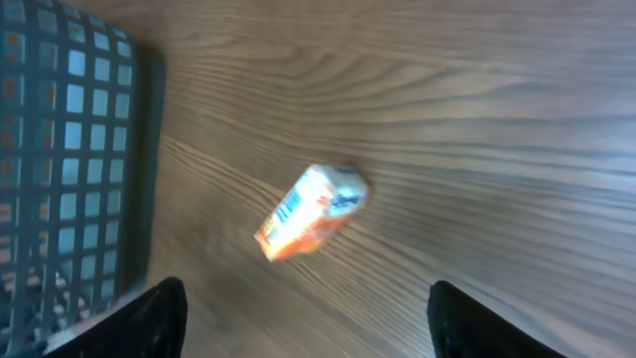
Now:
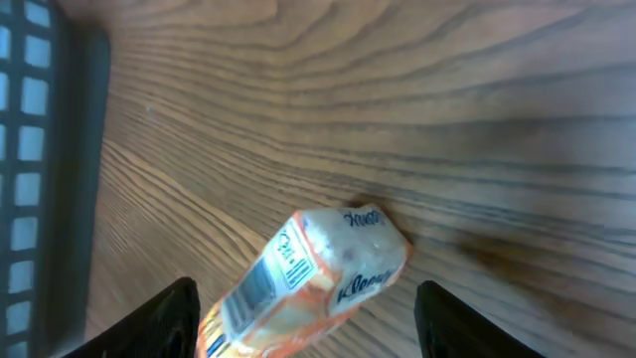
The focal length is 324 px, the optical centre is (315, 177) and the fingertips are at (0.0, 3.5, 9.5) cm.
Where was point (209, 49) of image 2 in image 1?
[245, 74]
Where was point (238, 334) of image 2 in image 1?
[284, 226]
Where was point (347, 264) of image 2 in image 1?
[334, 187]
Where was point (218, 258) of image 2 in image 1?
[257, 209]
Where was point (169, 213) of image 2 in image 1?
[219, 183]
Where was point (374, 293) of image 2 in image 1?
[352, 210]
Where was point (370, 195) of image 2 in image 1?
[348, 162]
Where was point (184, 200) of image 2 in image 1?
[231, 174]
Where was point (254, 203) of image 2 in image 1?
[281, 173]
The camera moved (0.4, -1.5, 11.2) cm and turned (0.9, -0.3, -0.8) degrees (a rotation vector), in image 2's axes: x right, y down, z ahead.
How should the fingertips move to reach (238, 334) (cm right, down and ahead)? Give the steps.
Same point in image 1: (284, 226)
Lens distortion: small
Without the rotation = (284, 226) rotated by (-0.9, 0.3, 0.8) degrees = (285, 231)
Shift in y = 231 - 334 = -103 px
Pixels from centre = 231 - 177 = 54 px
Depth = (focal length × move down - pixels from centre × move ahead) / shift = (324 × (-1.5) - 54 × 11.2) / (-103) = (-486 - 604.8) / (-103) = -1090.8 / (-103) = 10.6 cm
Right of the camera = (x - centre x) × depth / focal length = (238 - 315) × 10.6 / 324 = -2.5 cm
Down from the camera = (y - centre y) × depth / focal length = (334 - 177) × 10.6 / 324 = 5.1 cm
From the fingertips = (right, down, depth) - fingertips = (-2.5, 5.1, 10.6) - (0.0, 3.5, 9.5) = (-2.5, 1.6, 1.1) cm
Would the fingertips close on that exact spot? no
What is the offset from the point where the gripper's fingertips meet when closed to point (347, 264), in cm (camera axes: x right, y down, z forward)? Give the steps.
Same point in image 1: (334, 187)
Lens distortion: small
Without the rotation = (334, 187) rotated by (-0.9, 0.3, 0.8) degrees = (336, 192)
Shift in y = 192 - 264 = -72 px
Pixels from centre = 192 - 177 = 15 px
Depth = (focal length × move down - pixels from centre × move ahead) / shift = (324 × (-1.5) - 15 × 11.2) / (-72) = (-486 - 168) / (-72) = -654 / (-72) = 9.1 cm
Right of the camera = (x - centre x) × depth / focal length = (347 - 315) × 9.1 / 324 = 0.9 cm
Down from the camera = (y - centre y) × depth / focal length = (264 - 177) × 9.1 / 324 = 2.4 cm
From the fingertips = (right, down, depth) - fingertips = (0.9, 2.4, 9.1) - (0.0, 3.5, 9.5) = (0.9, -1.1, -0.4) cm
Would the fingertips close on that exact spot? maybe
